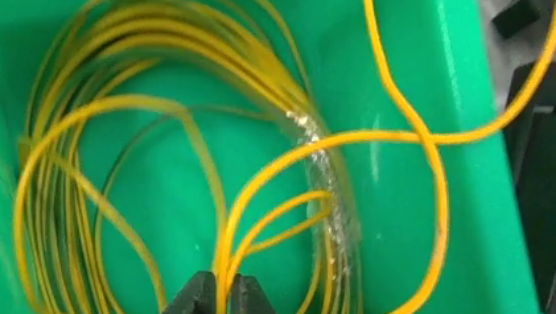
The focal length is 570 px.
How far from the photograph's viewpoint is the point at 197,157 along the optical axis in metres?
0.18

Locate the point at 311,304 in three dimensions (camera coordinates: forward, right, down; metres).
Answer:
(0.175, 0.010, 0.046)

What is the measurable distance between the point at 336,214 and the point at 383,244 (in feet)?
0.07

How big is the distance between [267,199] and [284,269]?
23 mm

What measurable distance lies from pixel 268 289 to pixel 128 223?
0.05 metres

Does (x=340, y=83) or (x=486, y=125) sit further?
(x=340, y=83)

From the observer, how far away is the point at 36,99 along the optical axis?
0.537 feet

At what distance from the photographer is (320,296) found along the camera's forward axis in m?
0.17

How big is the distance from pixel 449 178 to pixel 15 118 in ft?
0.39

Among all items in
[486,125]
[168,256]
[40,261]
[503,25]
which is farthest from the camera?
[503,25]

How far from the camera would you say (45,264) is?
154mm

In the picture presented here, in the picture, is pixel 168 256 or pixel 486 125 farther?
pixel 168 256

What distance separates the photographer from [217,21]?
17.4 cm

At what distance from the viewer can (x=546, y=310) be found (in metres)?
0.16

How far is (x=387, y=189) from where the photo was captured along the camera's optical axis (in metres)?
0.15

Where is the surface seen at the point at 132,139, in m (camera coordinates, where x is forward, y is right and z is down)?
(0.175, -0.045, -0.005)

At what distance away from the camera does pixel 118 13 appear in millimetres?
167

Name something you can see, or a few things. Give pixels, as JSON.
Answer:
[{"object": "yellow cables", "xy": [112, 99]}]
